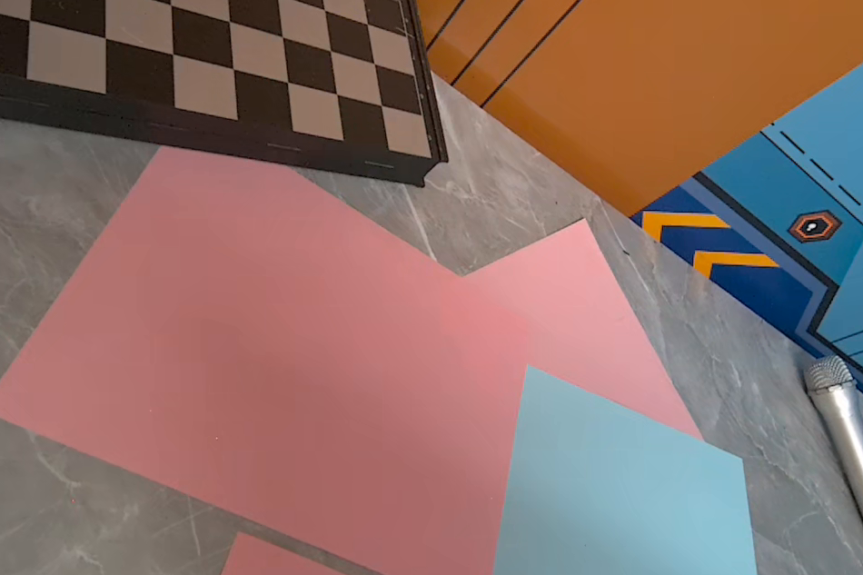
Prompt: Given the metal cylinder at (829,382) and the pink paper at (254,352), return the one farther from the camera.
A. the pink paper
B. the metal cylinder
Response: B

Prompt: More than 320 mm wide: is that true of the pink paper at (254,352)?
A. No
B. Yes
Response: A

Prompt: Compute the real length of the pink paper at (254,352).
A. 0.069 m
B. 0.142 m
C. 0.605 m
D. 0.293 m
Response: D

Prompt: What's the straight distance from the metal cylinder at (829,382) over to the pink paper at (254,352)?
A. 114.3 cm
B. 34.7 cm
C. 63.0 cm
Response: C

